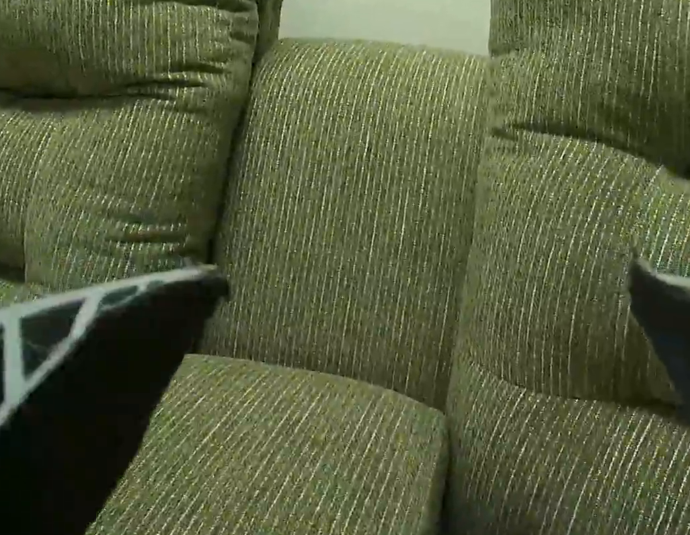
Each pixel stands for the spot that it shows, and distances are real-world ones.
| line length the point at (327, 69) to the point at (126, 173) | 25.6 cm |
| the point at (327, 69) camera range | 76.6 cm |
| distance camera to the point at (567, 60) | 54.9 cm |
